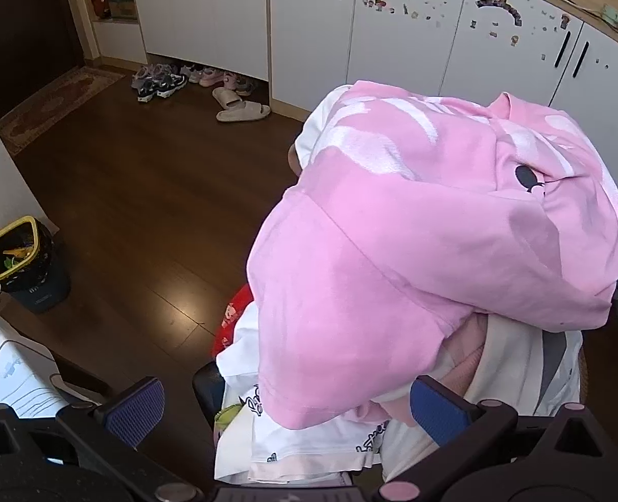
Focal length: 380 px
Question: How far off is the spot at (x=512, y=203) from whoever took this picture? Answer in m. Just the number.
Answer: 0.161

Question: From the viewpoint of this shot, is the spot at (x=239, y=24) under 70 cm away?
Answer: No

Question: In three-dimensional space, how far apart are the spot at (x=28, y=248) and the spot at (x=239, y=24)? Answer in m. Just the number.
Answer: 1.338

